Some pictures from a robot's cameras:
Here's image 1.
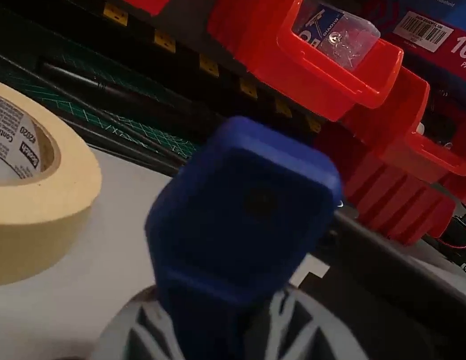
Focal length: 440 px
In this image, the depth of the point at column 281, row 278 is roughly 0.101 m.
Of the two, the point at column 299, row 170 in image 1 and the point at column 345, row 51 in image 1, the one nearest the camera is the point at column 299, row 170 in image 1.
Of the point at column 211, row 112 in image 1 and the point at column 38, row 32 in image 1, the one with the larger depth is the point at column 211, row 112 in image 1.
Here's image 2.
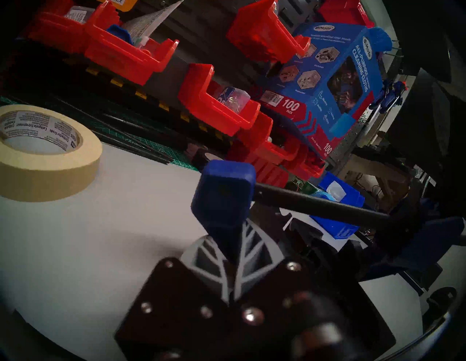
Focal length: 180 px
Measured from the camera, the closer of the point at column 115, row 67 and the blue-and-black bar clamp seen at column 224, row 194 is the blue-and-black bar clamp seen at column 224, row 194.
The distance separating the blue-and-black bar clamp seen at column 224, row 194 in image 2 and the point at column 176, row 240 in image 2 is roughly 0.073 m.
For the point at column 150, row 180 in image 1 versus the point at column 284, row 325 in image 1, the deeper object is the point at column 150, row 180 in image 1.
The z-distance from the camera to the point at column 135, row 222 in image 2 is 0.129 m.
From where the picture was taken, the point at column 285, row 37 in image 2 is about 0.257 m away.
